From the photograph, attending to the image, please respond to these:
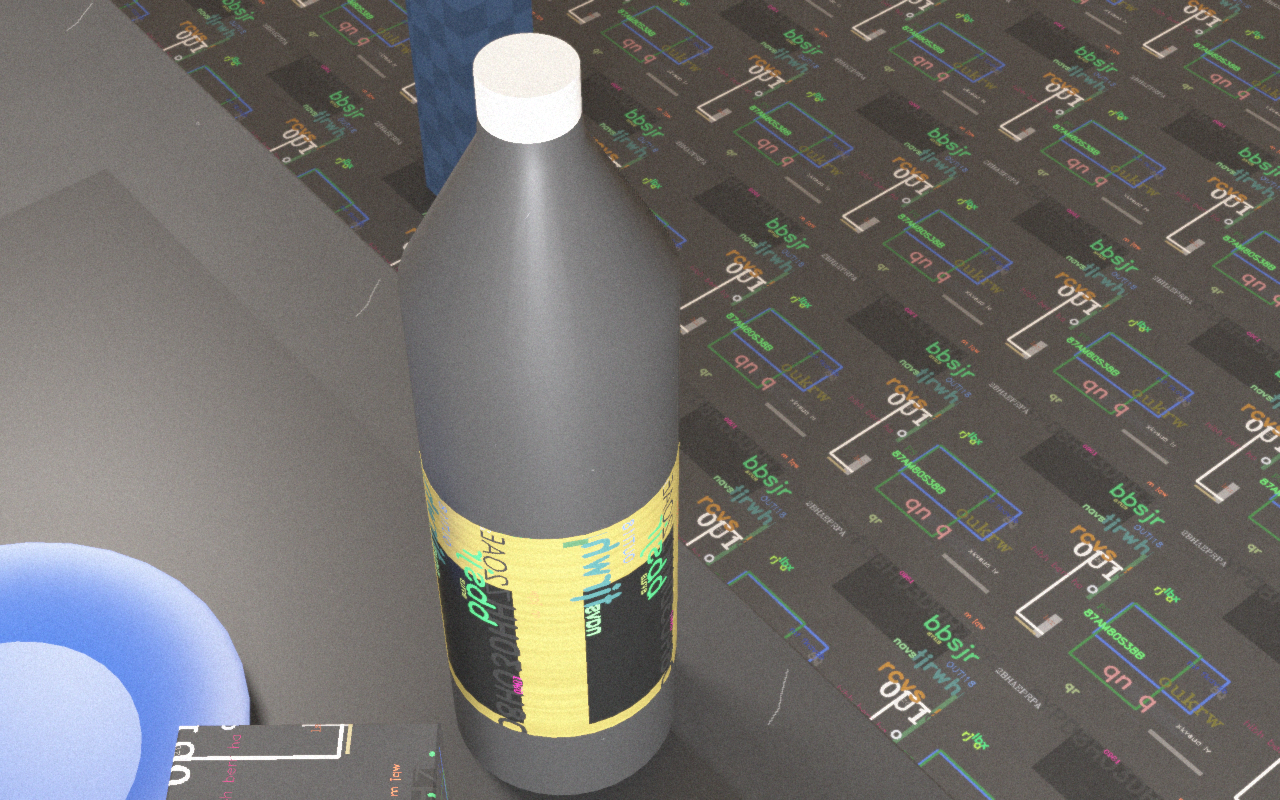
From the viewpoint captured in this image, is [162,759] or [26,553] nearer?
[162,759]

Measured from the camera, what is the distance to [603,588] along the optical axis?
641 mm

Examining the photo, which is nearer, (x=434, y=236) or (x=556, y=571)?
(x=434, y=236)

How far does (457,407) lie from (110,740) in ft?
0.840

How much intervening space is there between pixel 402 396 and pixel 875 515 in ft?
3.708

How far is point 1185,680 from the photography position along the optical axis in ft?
5.910

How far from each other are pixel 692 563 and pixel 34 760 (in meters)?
0.275

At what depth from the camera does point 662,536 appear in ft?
2.133

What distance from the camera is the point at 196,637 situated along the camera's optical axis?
2.510ft

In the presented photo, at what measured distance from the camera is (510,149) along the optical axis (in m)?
0.536

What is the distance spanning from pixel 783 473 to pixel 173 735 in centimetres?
128.9

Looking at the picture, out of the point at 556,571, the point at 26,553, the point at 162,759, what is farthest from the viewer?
the point at 26,553

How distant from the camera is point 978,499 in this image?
1.957m

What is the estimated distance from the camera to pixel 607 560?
631 mm

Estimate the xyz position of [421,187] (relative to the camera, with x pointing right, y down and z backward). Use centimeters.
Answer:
(-26.4, -25.7, -230.1)

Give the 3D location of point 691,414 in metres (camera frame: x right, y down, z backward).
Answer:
(0.055, 0.016, -2.041)

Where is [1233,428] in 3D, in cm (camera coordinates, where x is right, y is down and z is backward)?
(63.1, 3.0, -202.2)

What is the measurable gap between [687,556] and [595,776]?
0.399 feet

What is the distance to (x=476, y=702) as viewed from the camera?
70.5 cm

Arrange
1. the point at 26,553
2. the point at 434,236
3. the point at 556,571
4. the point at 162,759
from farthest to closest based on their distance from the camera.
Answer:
the point at 26,553, the point at 162,759, the point at 556,571, the point at 434,236

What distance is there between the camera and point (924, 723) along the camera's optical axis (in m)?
1.770

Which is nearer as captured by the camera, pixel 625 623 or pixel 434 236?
pixel 434 236

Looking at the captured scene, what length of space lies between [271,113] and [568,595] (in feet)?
6.125
